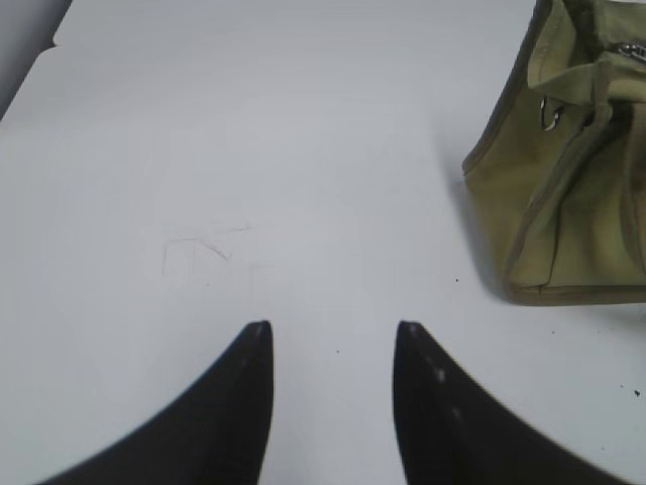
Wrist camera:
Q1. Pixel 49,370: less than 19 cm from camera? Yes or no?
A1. no

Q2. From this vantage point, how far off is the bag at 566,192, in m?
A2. 0.333 m

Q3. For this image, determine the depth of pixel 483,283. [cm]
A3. 41.5 cm

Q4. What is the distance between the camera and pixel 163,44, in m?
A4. 0.674 m

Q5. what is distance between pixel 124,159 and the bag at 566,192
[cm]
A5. 40.9 cm

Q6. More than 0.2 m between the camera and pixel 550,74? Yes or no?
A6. yes

